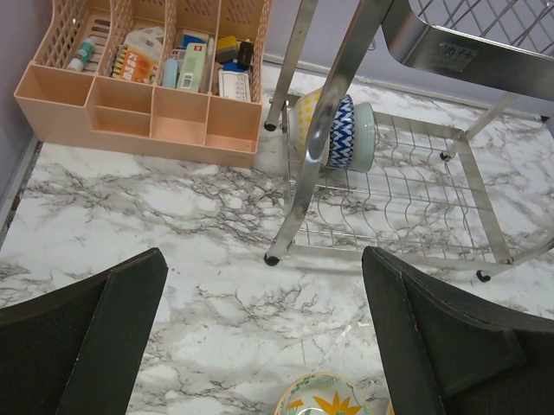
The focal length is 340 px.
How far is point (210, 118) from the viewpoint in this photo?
546 millimetres

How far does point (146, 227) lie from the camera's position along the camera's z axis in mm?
483

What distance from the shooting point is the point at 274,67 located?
73.9 centimetres

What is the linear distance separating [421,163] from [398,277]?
0.655 metres

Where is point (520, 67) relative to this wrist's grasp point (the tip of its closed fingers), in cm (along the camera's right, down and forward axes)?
(17.9, -12.2, 9.1)

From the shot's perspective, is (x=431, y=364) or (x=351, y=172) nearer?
(x=431, y=364)

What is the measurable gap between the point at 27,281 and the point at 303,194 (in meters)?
0.354

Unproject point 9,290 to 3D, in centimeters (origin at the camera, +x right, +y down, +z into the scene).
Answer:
(-32.5, 9.5, 40.3)

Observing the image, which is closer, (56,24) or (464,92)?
(56,24)

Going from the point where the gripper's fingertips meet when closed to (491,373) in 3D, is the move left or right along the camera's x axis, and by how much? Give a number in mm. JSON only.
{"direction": "right", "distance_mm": 44}

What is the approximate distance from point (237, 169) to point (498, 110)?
51.2 cm

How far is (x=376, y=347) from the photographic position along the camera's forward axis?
483 mm

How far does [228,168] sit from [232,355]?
0.958 feet

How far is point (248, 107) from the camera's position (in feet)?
1.734

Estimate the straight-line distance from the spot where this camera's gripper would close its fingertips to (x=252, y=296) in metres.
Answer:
0.342

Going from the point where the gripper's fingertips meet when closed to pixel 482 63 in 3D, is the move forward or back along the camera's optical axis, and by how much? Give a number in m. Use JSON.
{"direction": "forward", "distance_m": 0.086}

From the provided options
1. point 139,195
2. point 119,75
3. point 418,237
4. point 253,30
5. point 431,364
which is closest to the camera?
point 431,364

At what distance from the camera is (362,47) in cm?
26.3

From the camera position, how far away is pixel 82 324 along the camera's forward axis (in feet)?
0.289

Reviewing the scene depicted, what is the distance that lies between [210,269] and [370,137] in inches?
11.87

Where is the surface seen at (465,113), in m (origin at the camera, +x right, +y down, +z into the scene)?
(0.456, -0.243, 0.829)

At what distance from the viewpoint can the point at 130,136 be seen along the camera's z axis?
0.499 metres

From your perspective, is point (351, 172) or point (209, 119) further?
point (351, 172)

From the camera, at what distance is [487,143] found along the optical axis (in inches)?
31.08

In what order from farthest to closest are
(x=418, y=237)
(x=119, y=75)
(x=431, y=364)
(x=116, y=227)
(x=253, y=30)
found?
(x=253, y=30)
(x=418, y=237)
(x=119, y=75)
(x=116, y=227)
(x=431, y=364)

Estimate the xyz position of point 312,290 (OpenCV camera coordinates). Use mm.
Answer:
(47, 116, 501)

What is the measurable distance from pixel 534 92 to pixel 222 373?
1.407ft
